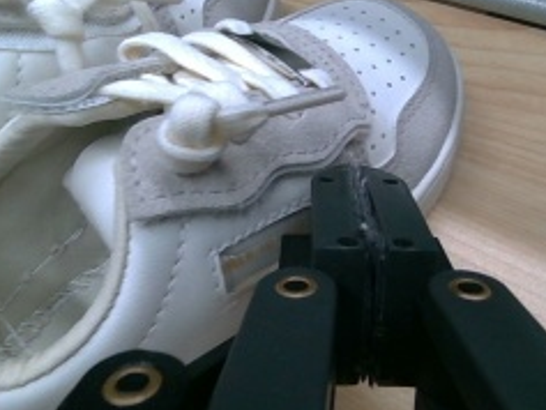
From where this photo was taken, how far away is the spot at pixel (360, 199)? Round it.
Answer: about 4 inches
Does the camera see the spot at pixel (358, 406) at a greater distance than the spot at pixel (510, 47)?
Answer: no
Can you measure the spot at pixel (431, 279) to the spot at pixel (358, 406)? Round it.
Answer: about 2 inches
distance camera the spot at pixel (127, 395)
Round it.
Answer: about 2 inches
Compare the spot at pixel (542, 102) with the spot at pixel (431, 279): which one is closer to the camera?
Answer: the spot at pixel (431, 279)
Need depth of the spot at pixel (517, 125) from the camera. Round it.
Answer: about 6 inches
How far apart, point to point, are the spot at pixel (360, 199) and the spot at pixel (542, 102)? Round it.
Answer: about 4 inches
